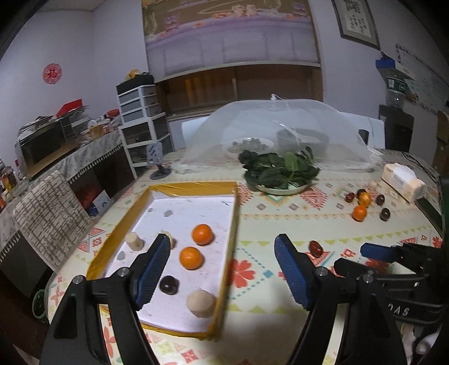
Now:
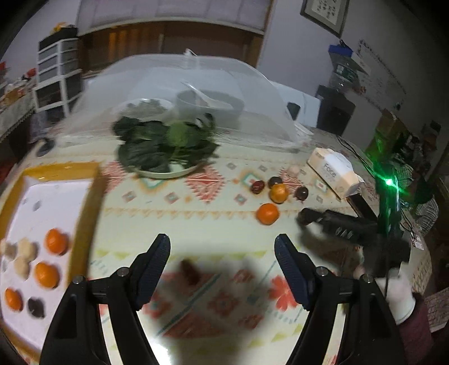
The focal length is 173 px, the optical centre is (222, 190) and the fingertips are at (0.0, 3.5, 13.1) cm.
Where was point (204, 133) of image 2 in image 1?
[307, 162]
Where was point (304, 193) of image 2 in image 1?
[382, 199]
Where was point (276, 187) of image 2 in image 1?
[362, 195]
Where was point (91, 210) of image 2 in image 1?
[235, 214]
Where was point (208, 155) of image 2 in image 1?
[313, 177]
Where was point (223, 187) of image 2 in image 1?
[327, 199]
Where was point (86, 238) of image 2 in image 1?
[233, 233]
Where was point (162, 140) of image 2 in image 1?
[282, 167]
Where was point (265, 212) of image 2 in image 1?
[358, 211]
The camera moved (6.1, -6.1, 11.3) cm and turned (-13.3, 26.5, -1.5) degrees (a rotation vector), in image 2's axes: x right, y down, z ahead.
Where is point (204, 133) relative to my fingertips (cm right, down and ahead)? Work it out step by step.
Match in image 1: (307, 162)
Lens distortion: too large to triangulate
Depth by eye ≈ 31.8 cm
Right of the camera ≈ -3.6 cm
Down from the camera ≈ -11.0 cm
From the fingertips = (right, down, depth) − fingertips = (-3.6, -11.0, 31.8) − (0.0, 3.5, 13.1) = (-3.6, -14.5, 18.7) cm
If I closed now, would that point be between the fingertips? no
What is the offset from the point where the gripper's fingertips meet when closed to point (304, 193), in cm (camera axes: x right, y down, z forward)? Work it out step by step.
Match in image 1: (382, 199)
Lens distortion: too large to triangulate
Depth by eye ≈ 30.8 cm
Right of the camera ≈ 15.9 cm
Down from the camera ≈ 0.6 cm
From the fingertips = (right, down, depth) − fingertips = (15.9, 0.6, 30.8) − (0.0, 3.5, 13.1) = (15.9, -2.9, 17.7) cm
If I closed now, would that point be between the fingertips? no
